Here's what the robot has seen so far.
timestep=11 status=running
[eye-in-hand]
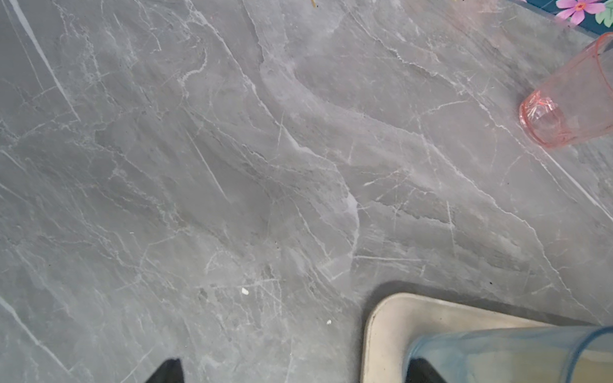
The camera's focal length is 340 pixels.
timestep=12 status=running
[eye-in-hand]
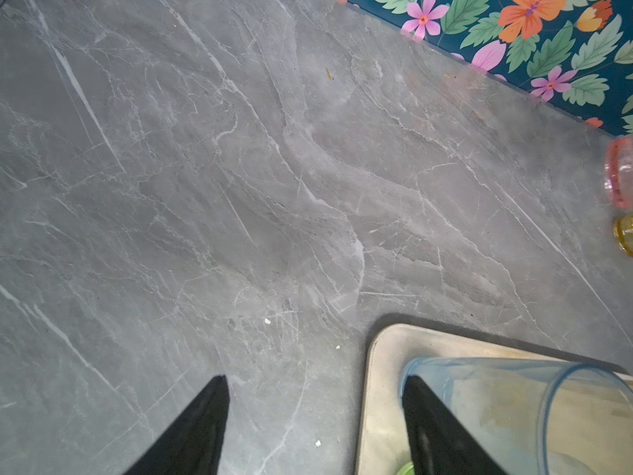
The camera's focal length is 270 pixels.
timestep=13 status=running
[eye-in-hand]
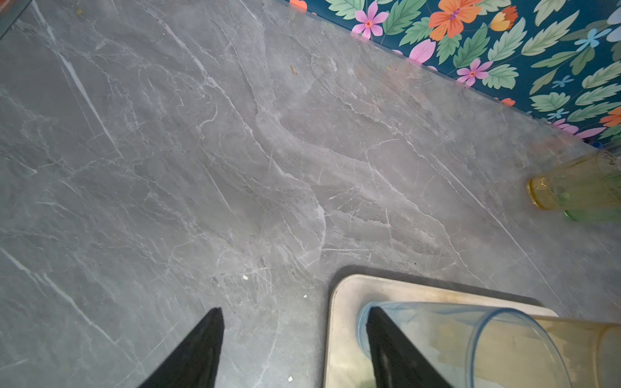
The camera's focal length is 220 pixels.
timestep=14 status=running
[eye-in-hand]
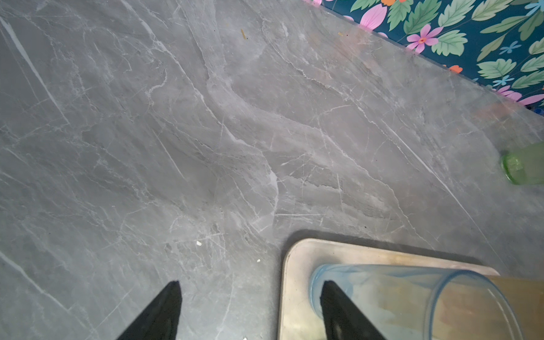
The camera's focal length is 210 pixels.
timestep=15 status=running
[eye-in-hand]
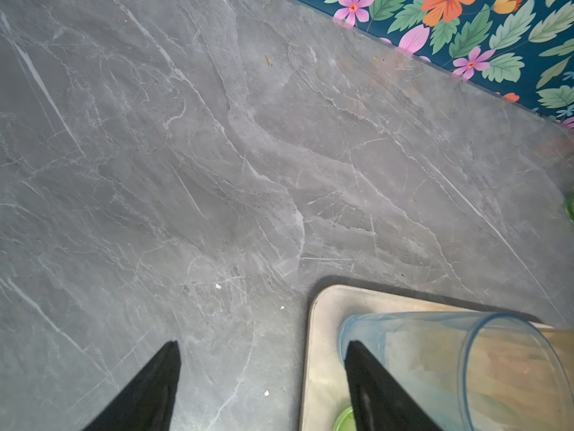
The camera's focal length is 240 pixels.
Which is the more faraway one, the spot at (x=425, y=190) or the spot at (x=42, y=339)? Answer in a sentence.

The spot at (x=425, y=190) sits farther back.

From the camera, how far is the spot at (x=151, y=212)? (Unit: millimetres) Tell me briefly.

231 millimetres or so.

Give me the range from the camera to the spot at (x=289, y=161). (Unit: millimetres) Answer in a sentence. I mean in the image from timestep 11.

It's 295 millimetres away.

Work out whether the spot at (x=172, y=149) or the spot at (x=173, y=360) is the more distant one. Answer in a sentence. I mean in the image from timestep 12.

The spot at (x=172, y=149) is further.

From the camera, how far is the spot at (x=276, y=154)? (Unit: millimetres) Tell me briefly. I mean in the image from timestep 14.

278 millimetres from the camera.

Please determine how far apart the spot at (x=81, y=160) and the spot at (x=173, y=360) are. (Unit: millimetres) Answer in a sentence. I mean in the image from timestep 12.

I get 179 millimetres.

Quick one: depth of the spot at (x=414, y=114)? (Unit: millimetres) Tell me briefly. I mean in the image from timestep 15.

Estimated at 400 millimetres.

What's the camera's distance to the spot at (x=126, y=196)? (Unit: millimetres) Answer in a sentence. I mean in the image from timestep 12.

It's 235 millimetres away.

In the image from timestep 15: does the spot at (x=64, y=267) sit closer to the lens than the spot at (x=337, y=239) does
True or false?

True

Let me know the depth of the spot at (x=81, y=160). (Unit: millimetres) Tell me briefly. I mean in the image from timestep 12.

Approximately 233 millimetres.

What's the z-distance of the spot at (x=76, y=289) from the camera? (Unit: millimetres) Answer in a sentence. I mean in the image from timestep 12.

That's 209 millimetres.

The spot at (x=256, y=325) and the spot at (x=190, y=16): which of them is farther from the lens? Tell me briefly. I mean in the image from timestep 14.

The spot at (x=190, y=16), by depth.

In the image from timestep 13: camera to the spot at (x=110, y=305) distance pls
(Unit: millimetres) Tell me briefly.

Approximately 197 millimetres.

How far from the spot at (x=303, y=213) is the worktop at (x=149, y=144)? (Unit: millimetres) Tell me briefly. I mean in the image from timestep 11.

Just about 135 millimetres.

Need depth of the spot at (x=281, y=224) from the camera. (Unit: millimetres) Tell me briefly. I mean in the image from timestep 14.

Estimated at 255 millimetres.

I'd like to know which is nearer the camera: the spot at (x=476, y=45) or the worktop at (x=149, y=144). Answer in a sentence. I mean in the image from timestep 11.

I'd say the worktop at (x=149, y=144).

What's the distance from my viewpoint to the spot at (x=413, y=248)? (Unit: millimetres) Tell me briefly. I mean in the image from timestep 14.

323 millimetres, roughly.

